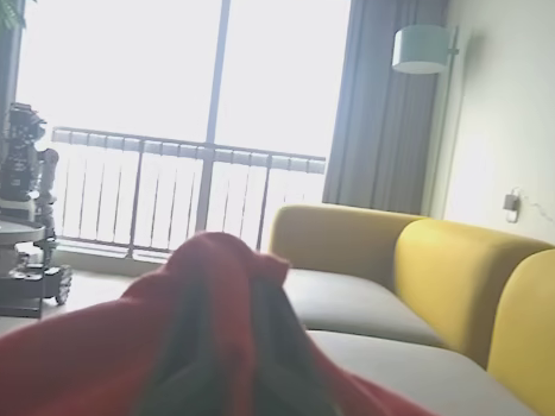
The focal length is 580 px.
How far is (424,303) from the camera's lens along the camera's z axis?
224.3 centimetres

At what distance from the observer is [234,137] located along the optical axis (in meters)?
4.09

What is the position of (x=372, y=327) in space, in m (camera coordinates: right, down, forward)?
(0.292, 0.369, 1.800)

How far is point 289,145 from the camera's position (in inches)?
161.13

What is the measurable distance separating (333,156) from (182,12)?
1447 mm

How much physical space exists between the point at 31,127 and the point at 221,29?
5.514 ft

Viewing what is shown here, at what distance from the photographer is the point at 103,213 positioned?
13.414 feet

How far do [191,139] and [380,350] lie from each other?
9.412ft

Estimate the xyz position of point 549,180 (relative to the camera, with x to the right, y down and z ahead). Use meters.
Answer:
(0.967, -0.097, 2.156)

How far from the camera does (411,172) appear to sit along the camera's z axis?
3888mm

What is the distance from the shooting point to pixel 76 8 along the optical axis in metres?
4.04

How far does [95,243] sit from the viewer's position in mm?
4080

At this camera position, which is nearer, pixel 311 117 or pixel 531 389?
pixel 531 389

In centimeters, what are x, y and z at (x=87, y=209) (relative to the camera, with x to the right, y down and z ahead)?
(-136.0, 1.2, 408.5)

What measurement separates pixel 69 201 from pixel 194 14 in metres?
1.57

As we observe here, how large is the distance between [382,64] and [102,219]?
2.17 m

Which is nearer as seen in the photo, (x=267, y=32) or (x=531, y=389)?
(x=531, y=389)

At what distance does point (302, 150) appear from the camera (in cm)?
409.0

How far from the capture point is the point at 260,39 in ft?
13.37

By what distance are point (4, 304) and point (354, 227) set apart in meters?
1.75
